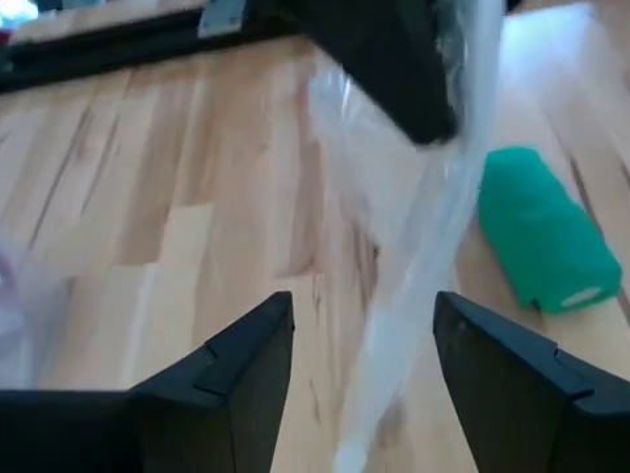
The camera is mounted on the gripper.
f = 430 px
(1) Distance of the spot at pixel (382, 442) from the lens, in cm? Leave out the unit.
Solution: 23.4
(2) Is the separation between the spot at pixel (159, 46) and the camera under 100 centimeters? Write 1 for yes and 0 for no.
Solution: 1
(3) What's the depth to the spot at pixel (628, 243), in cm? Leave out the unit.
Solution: 26.9
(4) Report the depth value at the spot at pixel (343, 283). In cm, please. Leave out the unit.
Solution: 29.3
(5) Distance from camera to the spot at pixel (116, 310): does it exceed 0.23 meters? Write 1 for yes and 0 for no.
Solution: 1
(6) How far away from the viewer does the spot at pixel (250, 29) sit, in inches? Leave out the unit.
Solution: 18.4
